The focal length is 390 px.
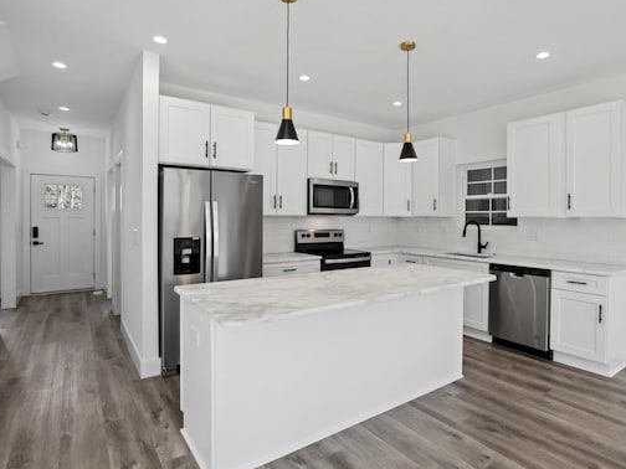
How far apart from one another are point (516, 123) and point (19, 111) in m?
6.02

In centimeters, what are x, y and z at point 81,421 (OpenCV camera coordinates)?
(-150, 122, 269)

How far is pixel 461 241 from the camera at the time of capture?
16.4 feet

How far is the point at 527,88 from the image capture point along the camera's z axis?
3890 millimetres

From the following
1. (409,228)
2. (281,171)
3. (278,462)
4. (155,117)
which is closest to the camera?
(278,462)

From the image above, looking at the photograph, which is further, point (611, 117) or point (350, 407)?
point (611, 117)

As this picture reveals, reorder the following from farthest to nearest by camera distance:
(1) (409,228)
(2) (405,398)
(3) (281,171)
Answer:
(1) (409,228), (3) (281,171), (2) (405,398)

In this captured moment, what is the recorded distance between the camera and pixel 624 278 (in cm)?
335

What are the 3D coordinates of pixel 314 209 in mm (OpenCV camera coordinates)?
(34, -306, 4719)

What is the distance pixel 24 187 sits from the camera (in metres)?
6.43

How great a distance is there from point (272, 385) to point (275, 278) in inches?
30.0

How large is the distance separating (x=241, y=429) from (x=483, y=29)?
301 cm

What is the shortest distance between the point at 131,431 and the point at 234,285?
112cm

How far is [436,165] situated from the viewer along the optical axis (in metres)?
4.96

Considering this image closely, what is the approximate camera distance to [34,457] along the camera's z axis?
7.58ft

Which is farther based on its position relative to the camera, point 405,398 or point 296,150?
point 296,150

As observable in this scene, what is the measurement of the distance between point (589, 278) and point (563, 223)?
85cm

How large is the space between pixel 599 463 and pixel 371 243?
12.8 feet

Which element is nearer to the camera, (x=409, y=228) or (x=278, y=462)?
(x=278, y=462)

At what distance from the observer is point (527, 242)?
4.28 m

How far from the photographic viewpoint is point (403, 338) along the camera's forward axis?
9.12ft

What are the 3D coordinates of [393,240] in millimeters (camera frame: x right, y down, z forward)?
(1243, 85, 5980)

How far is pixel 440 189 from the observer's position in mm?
4946
